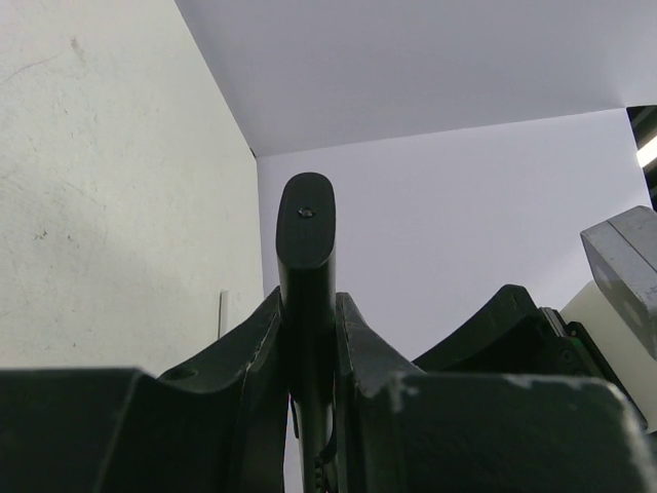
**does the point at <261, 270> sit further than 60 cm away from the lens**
Yes

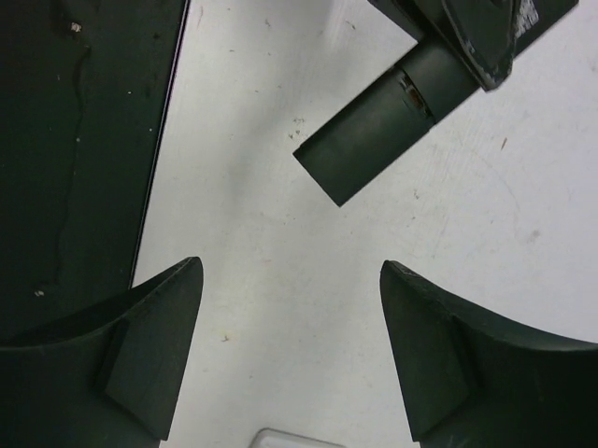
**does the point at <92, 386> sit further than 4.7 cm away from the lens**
Yes

